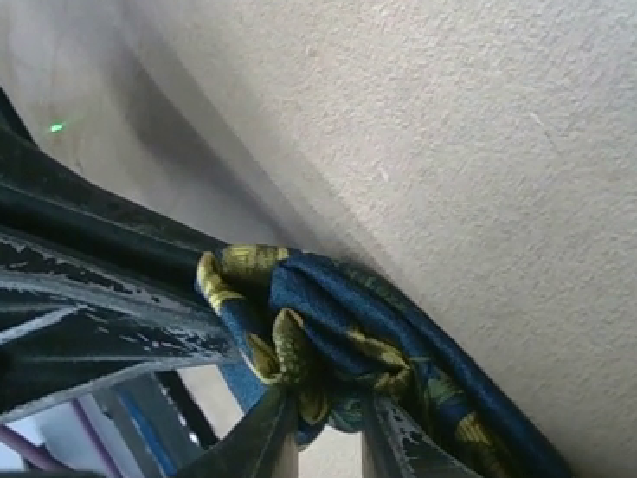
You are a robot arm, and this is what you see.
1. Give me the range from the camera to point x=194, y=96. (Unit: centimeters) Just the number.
18.9
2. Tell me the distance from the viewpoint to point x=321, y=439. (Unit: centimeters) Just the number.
20.9
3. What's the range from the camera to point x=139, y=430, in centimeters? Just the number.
36.6
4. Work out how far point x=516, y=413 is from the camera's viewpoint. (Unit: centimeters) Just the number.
12.8
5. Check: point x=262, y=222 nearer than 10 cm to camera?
no
